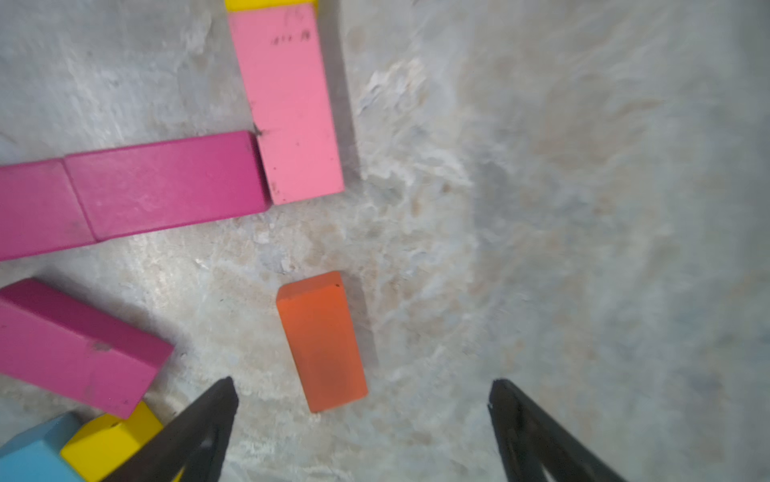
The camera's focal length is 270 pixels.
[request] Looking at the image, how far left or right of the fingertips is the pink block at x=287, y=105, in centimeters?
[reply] 2.9 cm left
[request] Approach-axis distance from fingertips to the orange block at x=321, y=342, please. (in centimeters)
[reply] 2.8 cm
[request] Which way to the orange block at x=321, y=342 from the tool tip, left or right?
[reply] left
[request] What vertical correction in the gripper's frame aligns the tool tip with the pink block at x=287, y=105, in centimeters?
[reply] 8.5 cm up
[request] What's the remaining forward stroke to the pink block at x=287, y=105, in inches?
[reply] 1.7 in
